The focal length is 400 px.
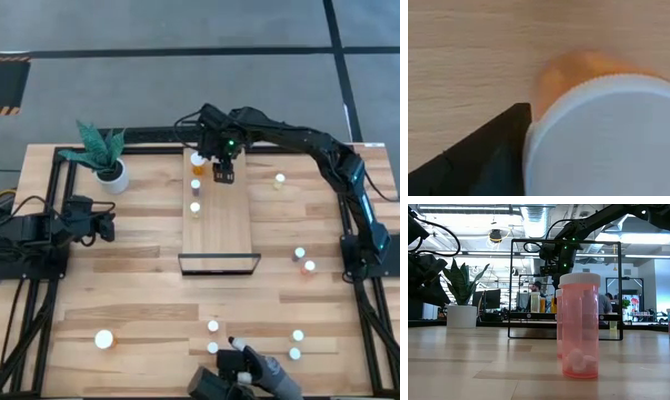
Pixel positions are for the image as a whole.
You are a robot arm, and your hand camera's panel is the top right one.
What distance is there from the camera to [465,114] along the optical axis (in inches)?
5.97

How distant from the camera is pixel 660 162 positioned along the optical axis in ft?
0.262

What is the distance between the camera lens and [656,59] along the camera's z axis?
6.00 inches

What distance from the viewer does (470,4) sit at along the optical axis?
14.3 centimetres

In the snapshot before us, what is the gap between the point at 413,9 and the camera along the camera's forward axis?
142 millimetres

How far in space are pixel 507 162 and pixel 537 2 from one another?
0.247 ft

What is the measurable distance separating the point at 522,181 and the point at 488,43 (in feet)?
0.215

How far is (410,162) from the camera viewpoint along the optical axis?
155 mm

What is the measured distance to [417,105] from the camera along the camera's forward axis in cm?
15.0

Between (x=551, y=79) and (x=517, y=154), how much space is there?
0.055 meters

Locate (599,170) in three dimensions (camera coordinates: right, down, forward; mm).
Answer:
(12, 14, 81)

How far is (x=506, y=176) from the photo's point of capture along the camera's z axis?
0.086 metres

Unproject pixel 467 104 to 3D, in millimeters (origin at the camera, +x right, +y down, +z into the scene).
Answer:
(-26, 2, 151)

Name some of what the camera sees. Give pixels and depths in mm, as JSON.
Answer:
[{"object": "white cap", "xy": [625, 170], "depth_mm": 80}]

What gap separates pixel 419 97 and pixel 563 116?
0.085 metres
